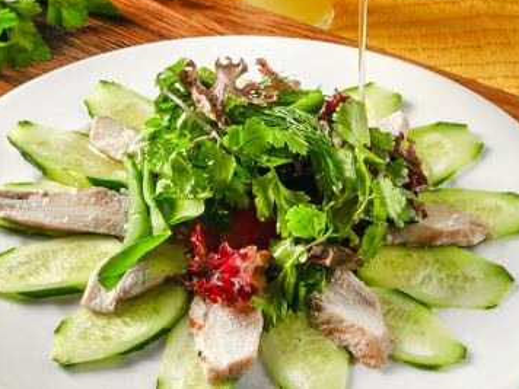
Okay, and how long is the cucumber slice @ x=439, y=276? (Unit: cm) Answer in JSON.
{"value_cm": 6.1}
How far is the cucumber slice @ x=439, y=276 from the meat slice @ x=63, y=209? (Unit: cm) Answer in JSON.
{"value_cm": 15.8}
